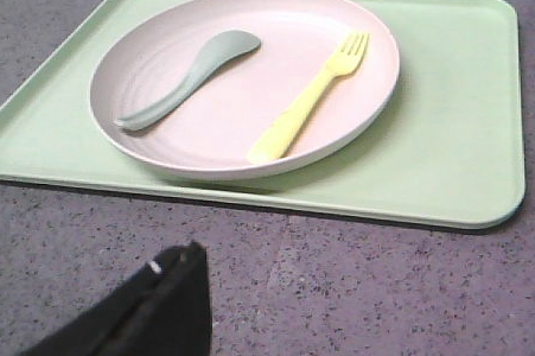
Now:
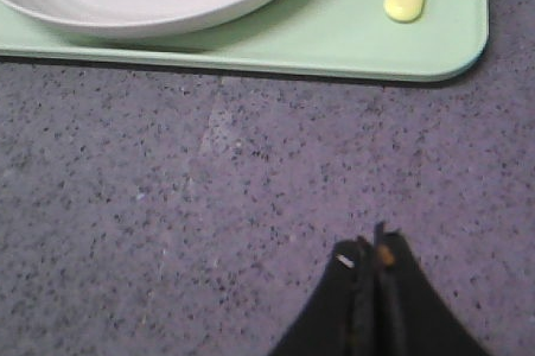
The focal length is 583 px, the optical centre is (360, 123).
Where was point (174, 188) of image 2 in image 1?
[245, 318]
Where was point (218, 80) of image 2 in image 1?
[287, 218]
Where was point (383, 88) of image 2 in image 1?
[431, 232]
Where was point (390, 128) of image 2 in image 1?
[438, 271]
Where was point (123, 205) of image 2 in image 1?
hidden
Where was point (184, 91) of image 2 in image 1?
[257, 228]
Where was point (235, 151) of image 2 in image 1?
[299, 285]
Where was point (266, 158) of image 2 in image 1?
[325, 294]
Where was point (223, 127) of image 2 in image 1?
[289, 262]
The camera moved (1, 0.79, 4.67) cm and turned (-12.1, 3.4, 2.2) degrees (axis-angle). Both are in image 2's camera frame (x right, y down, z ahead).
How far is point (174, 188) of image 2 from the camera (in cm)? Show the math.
In image 1: (245, 318)
Lens distortion: small
Corrected for the turn = (245, 318) rotated by (12.1, -3.4, -2.2) degrees = (220, 195)
Shift in x = 220 - 174 = 46 px
Pixels from centre = 220 - 360 = -140 px
Depth = (focal length * move right - pixels from centre * move ahead) / shift = (583 * 1 - (-140) * 4.67) / 46 = (583 - (-653.8)) / 46 = 1236.8 / 46 = 26.9 cm
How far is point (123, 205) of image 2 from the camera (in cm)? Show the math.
In image 1: hidden, so can't triangulate
Depth by eye ≈ 27.1 cm
